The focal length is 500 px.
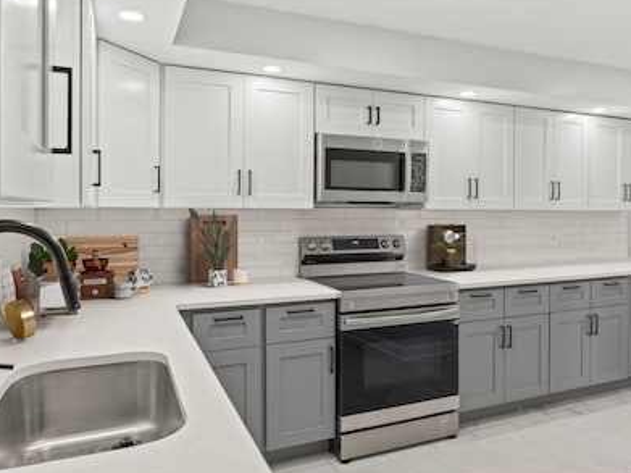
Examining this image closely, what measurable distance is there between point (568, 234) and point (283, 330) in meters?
3.10

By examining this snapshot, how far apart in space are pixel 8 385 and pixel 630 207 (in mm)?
4666

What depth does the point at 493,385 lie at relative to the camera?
3273mm

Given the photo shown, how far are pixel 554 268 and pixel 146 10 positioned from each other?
11.0 ft

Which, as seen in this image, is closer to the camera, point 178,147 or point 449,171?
point 178,147

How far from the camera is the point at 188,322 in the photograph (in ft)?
8.41

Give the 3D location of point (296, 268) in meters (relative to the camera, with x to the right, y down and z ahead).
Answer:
(-0.13, 0.22, 3.42)

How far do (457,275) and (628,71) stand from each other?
218 cm

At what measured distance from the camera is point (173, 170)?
282cm

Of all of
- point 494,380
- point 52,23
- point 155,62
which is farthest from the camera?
point 494,380

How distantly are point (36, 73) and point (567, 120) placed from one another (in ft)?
14.0

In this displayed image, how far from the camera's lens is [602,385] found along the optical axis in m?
3.79

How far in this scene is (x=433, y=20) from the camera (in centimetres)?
285

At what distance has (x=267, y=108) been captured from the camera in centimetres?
302

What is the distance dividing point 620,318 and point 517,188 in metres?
1.27

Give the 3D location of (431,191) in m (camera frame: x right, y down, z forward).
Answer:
(0.82, -0.32, 3.48)

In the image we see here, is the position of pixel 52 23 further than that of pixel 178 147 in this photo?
No

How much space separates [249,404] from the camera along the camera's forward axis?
266 centimetres

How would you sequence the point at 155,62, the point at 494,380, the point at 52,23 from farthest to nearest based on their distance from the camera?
the point at 494,380 > the point at 155,62 > the point at 52,23

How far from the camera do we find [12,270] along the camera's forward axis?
6.71 feet

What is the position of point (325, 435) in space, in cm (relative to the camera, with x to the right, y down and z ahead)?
(6, 110, 281)

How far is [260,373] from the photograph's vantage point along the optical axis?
2672 mm

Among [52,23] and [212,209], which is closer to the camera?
[52,23]
